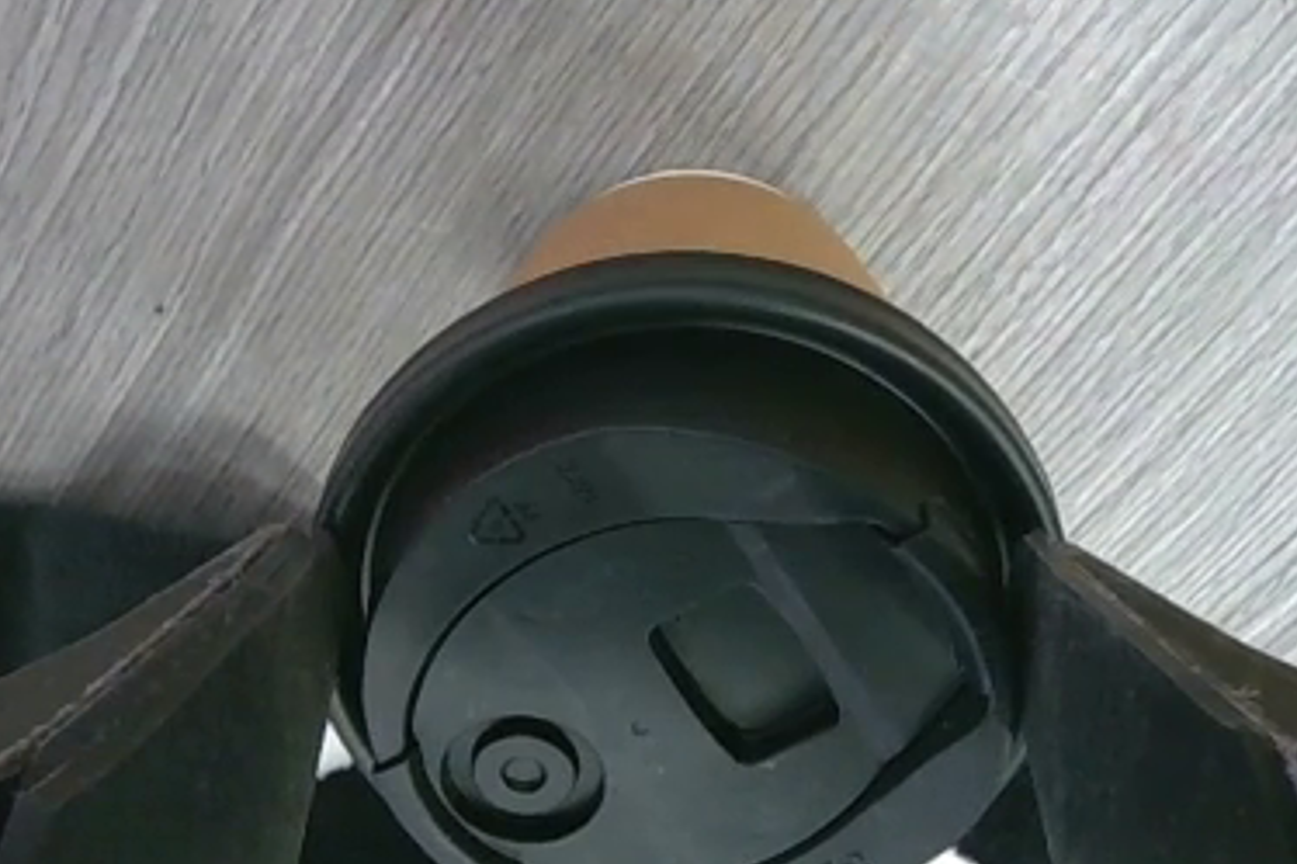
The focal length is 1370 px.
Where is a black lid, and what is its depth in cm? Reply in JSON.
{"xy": [681, 515], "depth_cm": 13.6}
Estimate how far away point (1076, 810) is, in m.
0.123
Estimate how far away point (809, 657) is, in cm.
14.3
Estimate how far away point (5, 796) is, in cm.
7.7
